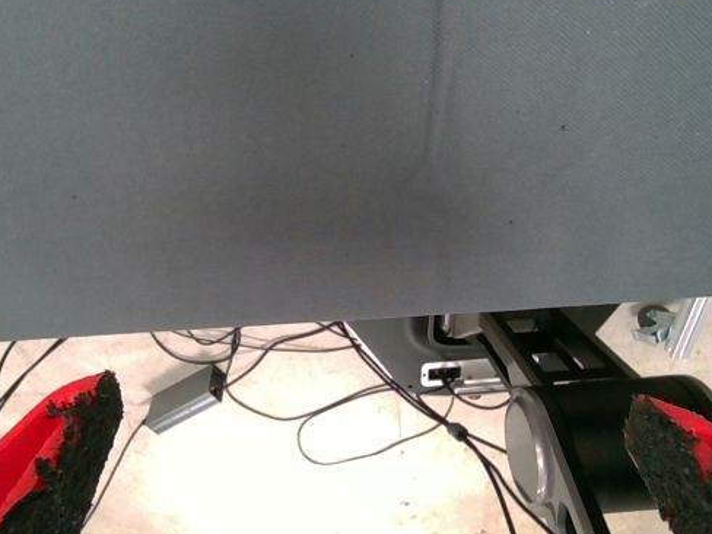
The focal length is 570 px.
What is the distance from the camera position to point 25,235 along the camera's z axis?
7.94 inches

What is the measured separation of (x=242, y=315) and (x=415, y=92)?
11.0cm

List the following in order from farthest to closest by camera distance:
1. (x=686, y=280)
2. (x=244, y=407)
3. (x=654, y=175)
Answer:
(x=244, y=407) > (x=686, y=280) > (x=654, y=175)

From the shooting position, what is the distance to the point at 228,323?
231mm

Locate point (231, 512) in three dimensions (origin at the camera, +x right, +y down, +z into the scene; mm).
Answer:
(-374, 736, 1670)

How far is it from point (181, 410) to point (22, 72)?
1.266 m

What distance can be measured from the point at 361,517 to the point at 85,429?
179.7 cm

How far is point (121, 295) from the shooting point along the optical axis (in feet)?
0.720

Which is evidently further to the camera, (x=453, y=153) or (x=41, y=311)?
(x=41, y=311)

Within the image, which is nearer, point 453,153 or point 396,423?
point 453,153

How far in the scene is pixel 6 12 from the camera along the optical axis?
161 mm

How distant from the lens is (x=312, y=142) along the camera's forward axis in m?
0.192

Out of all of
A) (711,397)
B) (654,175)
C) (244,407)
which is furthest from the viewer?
(244,407)

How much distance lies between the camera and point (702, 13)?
0.596ft

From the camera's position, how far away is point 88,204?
7.75 inches

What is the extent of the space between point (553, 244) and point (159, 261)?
15.2 cm

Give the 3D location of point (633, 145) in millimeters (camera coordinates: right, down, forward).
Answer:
(97, -43, 204)

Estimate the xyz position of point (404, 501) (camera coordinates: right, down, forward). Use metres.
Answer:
(0.143, 0.694, 1.684)

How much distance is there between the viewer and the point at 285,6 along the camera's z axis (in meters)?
0.168

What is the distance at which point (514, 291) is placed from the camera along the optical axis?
235 millimetres

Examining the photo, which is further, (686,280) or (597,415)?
(597,415)

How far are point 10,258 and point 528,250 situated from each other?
0.652ft
